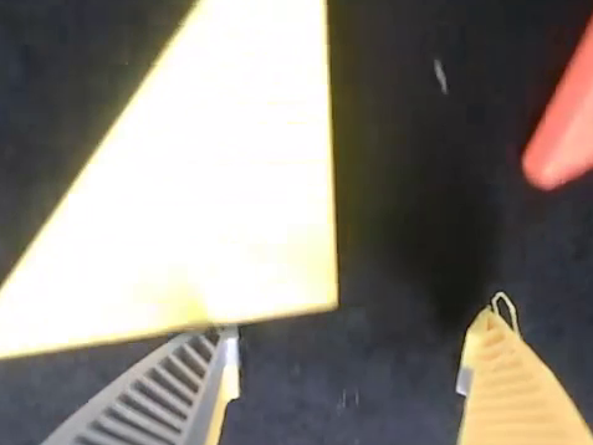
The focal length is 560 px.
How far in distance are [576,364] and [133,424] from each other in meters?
0.10

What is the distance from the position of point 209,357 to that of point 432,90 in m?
0.06

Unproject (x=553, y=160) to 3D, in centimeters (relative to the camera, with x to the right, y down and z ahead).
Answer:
(4.6, -1.1, 10.4)

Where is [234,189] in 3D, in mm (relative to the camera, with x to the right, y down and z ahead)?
(-12, -6, 105)

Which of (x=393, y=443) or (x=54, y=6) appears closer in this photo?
(x=54, y=6)

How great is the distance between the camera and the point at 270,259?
112 mm

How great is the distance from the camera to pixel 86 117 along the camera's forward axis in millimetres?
98

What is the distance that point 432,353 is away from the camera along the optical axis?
0.13m

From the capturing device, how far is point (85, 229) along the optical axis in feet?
0.34

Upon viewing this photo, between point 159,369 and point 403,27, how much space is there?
7.3cm

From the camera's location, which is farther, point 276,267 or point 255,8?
point 276,267

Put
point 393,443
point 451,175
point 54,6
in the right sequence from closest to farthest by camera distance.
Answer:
point 54,6
point 451,175
point 393,443

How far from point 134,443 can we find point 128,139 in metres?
0.05

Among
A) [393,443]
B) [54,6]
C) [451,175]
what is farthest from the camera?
[393,443]

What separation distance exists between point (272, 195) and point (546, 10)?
0.06 m

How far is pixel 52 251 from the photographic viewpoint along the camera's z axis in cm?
10.6

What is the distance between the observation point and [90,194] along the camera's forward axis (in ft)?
0.34

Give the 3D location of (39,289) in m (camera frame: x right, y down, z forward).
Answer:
(-0.050, 0.013, 0.109)

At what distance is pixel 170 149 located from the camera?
10.0cm

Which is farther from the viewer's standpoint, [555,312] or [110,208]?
[555,312]

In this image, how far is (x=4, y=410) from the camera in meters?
0.12

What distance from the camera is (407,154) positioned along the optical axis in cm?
10.7

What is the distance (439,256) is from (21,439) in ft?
0.33
